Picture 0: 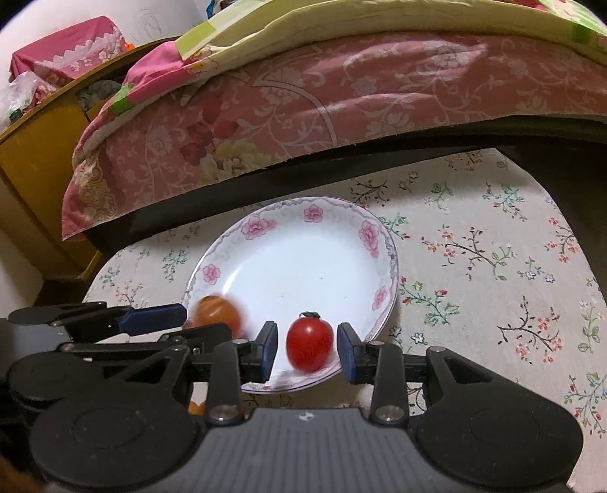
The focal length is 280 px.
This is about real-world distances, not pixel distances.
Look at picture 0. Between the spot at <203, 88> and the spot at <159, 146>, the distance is 3.7 inches.
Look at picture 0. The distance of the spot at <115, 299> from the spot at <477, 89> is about 19.3 inches.
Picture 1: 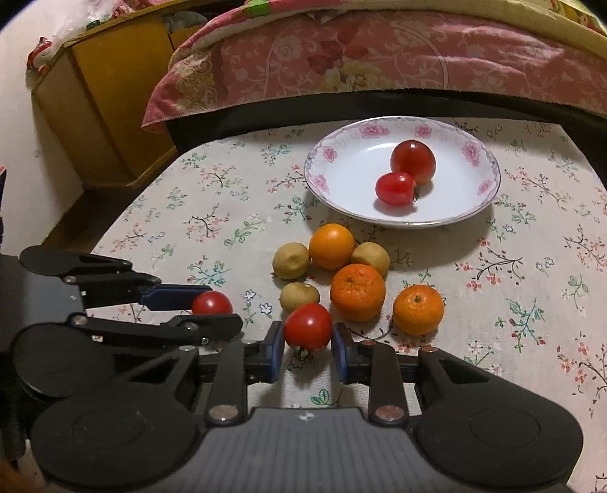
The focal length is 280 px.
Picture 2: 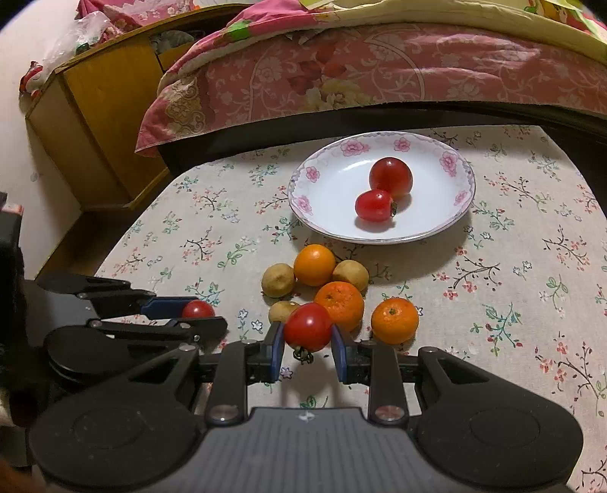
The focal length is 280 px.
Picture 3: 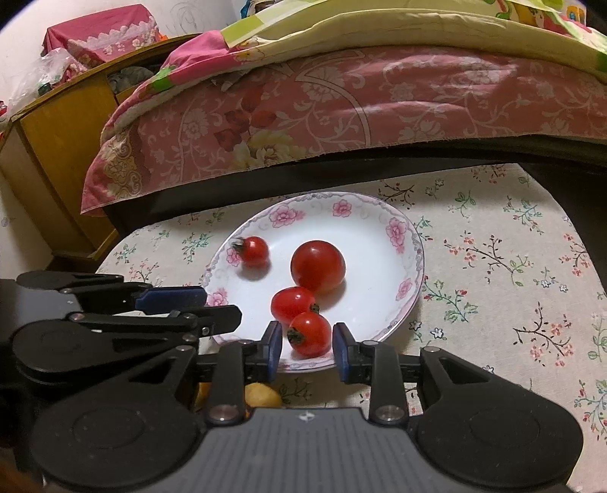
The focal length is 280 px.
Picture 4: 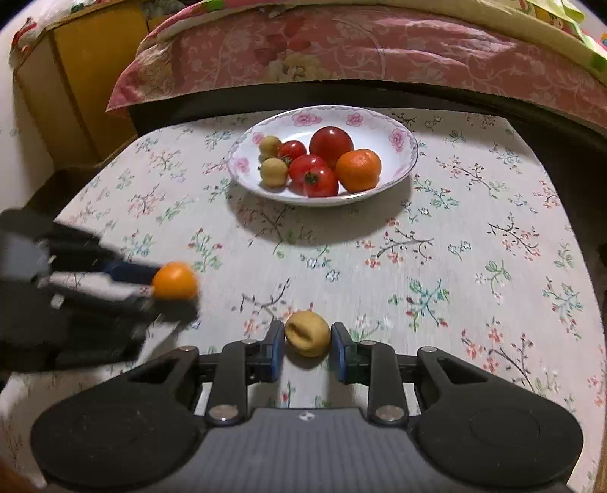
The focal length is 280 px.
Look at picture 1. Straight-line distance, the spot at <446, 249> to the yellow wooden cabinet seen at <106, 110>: 34.3 inches.
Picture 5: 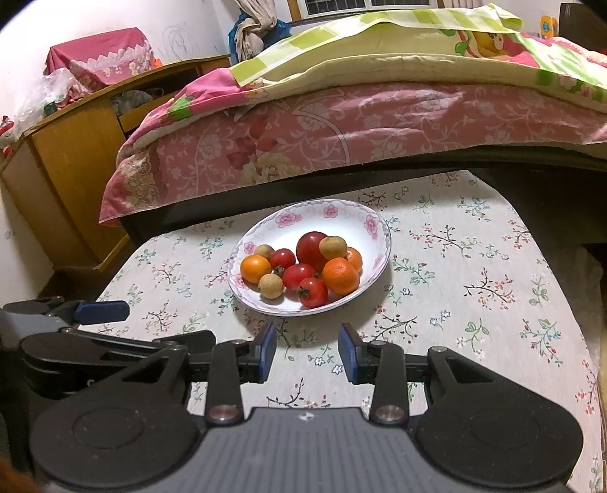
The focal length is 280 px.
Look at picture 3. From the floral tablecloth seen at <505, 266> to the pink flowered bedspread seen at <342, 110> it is 8.4 inches.
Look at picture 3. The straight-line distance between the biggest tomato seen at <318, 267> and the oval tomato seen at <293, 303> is 1.3 inches.
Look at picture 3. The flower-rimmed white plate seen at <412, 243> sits 8.2 inches from the camera.
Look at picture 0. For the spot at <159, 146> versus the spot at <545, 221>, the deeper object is the spot at <159, 146>.
